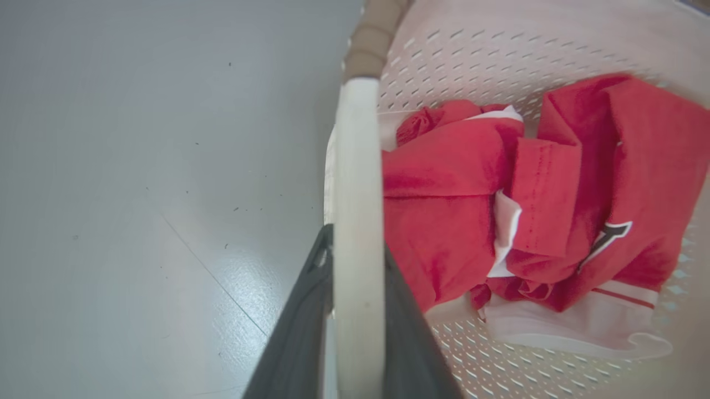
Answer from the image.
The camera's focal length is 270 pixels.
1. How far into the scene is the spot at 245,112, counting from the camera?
0.216m
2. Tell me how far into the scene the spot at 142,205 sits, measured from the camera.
0.199m
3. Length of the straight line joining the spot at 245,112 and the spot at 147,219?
0.110m
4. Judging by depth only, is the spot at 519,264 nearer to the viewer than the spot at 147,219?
Yes
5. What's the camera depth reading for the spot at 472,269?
0.149m
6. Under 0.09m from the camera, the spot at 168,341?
No
